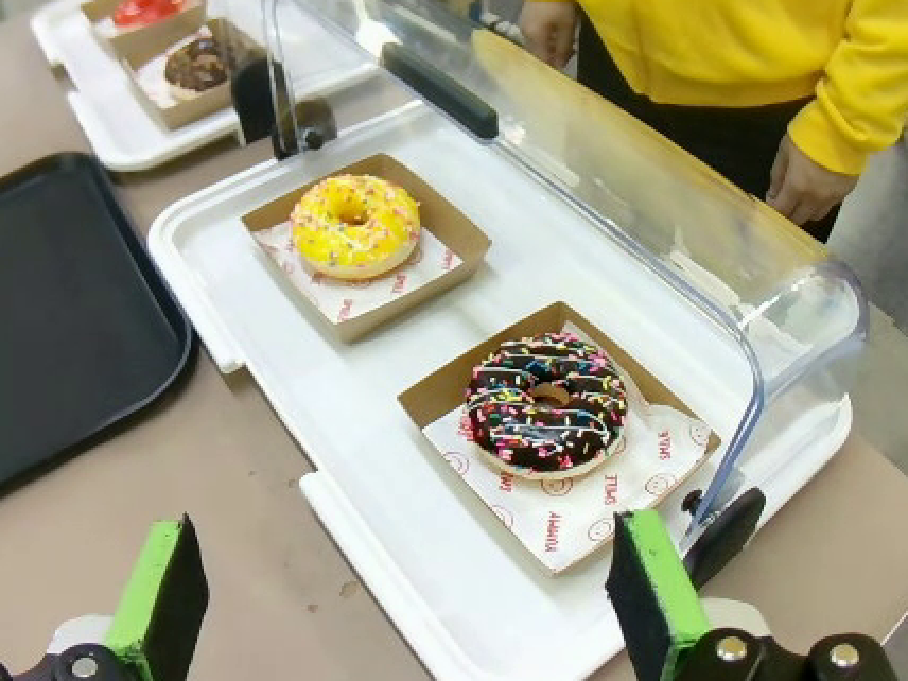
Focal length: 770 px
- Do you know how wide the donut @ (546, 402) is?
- Something like 9.1 cm.
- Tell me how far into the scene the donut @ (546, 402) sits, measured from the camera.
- The depth is 45.2 cm.
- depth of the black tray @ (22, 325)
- Its depth is about 55.6 cm.
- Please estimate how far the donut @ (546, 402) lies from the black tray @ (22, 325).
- Roughly 41.2 cm.
